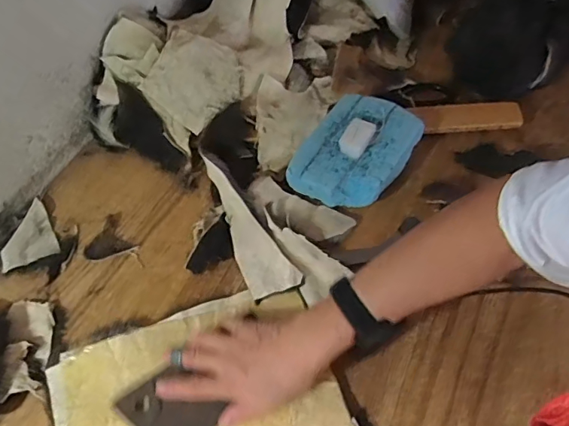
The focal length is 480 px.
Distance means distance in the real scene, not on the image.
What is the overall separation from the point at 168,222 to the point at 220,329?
205 mm

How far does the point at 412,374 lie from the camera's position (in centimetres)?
49.9

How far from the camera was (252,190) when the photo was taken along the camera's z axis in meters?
0.662

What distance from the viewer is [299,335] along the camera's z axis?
0.441 metres

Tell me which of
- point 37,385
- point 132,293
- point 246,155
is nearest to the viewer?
point 37,385

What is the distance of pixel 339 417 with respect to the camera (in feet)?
1.537

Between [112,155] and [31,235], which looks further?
[112,155]

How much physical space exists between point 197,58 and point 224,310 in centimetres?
37.2

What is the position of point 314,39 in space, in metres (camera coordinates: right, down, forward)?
(0.052, -0.296, 0.832)

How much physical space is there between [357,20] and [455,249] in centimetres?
56.1

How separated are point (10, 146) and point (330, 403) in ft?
1.738

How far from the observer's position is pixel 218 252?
608 millimetres

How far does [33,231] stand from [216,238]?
0.259 metres

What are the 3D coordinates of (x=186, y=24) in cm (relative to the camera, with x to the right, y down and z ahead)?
(-16.8, -32.3, 84.4)

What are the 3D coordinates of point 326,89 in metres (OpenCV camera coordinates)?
(0.067, -0.197, 0.771)

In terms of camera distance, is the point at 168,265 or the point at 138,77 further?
the point at 138,77

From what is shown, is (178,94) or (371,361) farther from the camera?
(178,94)

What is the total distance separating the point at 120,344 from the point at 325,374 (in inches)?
9.04

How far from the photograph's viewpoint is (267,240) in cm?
61.2

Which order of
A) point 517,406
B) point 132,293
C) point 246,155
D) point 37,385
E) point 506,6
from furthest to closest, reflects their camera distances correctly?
point 506,6, point 246,155, point 132,293, point 37,385, point 517,406

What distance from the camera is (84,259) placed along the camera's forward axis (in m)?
0.631

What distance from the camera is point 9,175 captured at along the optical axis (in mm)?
666

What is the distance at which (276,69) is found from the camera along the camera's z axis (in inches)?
29.81
